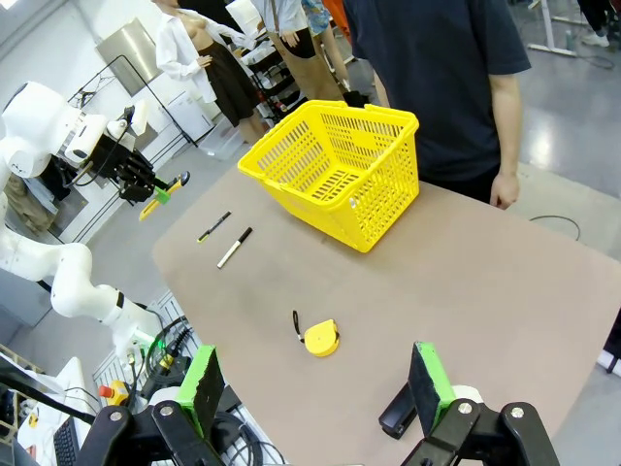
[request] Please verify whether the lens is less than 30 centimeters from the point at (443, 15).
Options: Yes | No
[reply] No
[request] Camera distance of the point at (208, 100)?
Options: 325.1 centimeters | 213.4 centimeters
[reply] 213.4 centimeters
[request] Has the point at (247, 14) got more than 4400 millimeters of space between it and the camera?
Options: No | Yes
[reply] No
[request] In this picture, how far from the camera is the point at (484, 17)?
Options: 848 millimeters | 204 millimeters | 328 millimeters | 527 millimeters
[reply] 527 millimeters
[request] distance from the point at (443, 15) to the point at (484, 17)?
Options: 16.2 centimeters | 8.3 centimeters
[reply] 8.3 centimeters
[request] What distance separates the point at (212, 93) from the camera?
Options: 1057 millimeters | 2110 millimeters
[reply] 2110 millimeters
